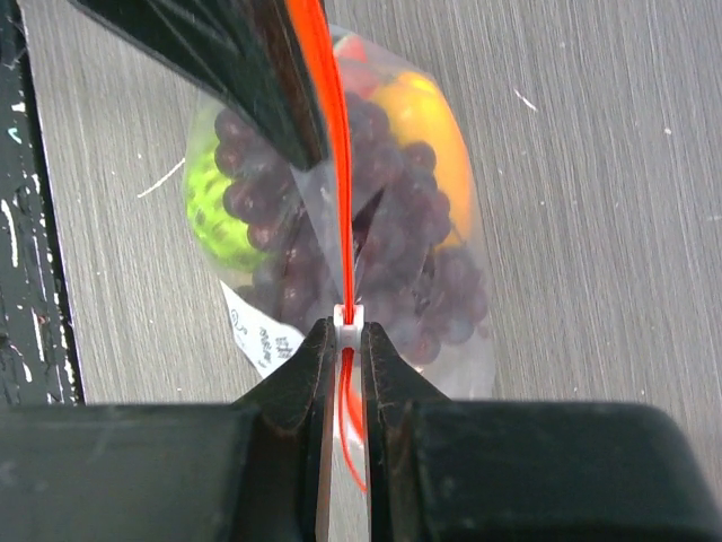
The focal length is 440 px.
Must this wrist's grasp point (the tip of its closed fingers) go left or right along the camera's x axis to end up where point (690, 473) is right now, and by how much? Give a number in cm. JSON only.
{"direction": "right", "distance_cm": 2.6}

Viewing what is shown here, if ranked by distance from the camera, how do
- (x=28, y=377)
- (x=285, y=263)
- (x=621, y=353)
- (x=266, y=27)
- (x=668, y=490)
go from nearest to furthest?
(x=668, y=490) < (x=266, y=27) < (x=285, y=263) < (x=28, y=377) < (x=621, y=353)

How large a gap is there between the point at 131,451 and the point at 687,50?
48.2 cm

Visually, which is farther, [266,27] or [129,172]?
[129,172]

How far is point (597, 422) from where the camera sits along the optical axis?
0.03m

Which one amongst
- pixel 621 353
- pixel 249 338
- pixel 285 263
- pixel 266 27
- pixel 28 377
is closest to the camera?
pixel 266 27

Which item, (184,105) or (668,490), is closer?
(668,490)

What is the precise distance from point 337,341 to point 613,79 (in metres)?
0.36

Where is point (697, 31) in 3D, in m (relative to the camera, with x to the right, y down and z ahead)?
(0.282, -0.202, 0.362)

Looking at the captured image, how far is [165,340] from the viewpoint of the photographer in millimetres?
336

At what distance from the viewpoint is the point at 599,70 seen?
357 millimetres

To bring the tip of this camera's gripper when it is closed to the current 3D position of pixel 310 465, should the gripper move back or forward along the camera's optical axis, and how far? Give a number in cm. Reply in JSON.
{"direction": "back", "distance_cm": 9.0}

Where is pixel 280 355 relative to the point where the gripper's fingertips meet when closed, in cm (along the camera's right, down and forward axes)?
(-2.9, 1.5, 3.7)

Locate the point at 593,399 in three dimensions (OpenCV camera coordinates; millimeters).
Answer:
(194, 100, 357)

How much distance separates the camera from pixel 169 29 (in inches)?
4.53

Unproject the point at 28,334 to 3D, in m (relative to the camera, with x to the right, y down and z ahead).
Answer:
(-0.245, 0.044, 0.329)

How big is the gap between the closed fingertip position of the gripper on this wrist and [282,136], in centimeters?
6.6

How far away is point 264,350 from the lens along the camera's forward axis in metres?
0.19

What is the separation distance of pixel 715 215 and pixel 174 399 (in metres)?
0.46

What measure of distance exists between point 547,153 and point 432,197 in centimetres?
20.7

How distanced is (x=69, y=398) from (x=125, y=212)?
14.6cm

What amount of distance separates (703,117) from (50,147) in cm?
52.0

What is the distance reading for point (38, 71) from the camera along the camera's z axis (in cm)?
33.0

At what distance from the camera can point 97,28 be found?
333mm

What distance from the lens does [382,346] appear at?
11.6cm

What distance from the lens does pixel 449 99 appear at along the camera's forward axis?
348 millimetres

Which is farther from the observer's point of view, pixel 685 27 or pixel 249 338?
pixel 685 27
